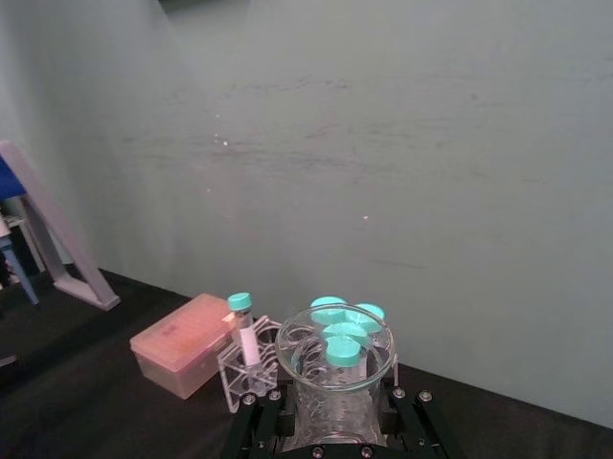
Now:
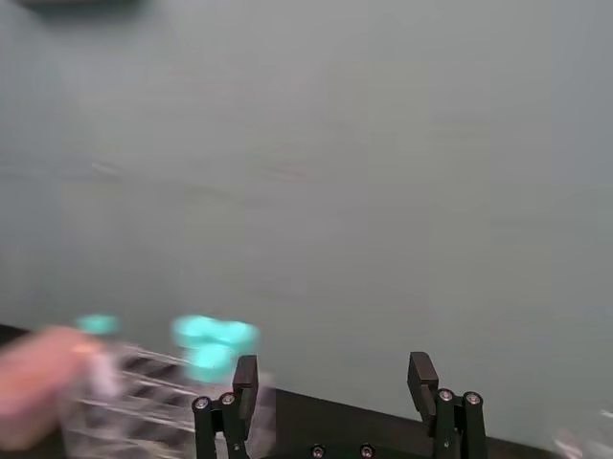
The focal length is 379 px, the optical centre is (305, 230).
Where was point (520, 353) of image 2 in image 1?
out of view
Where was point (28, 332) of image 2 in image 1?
[180, 298]
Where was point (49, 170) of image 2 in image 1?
[184, 153]
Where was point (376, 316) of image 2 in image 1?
[508, 294]
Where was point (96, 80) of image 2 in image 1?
[218, 66]
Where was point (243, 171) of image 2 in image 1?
[360, 143]
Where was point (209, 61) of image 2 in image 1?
[323, 32]
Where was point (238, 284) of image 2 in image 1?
[356, 256]
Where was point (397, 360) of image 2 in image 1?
[533, 343]
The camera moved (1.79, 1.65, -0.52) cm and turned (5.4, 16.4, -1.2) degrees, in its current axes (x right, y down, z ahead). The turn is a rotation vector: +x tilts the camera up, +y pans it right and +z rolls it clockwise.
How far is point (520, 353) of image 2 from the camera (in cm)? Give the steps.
In image 1: out of view, so can't triangulate
Depth by eye ≈ 62.9 cm
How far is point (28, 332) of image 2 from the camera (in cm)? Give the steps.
In image 1: (180, 298)
Lens distortion: small
Corrected for the turn = (180, 298) rotated by (-5.4, -16.4, 1.2) degrees = (36, 345)
Parallax in y = 345 - 332 = 13 px
Pixels from centre = 345 - 230 = 115 px
Depth = (focal length × move down - pixels from centre × move ahead) / parallax = (379 × 1.65 - 115 × (-0.52)) / 13 = (625.35 - (-59.8)) / 13 = 685.15 / 13 = 52.7 cm
